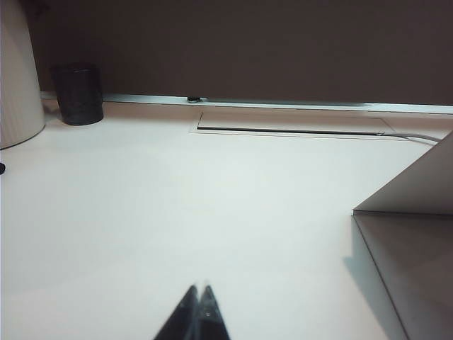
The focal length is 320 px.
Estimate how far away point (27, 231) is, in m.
0.34
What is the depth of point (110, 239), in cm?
33.2
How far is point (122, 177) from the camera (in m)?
0.43
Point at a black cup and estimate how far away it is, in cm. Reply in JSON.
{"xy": [80, 93], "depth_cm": 55.8}
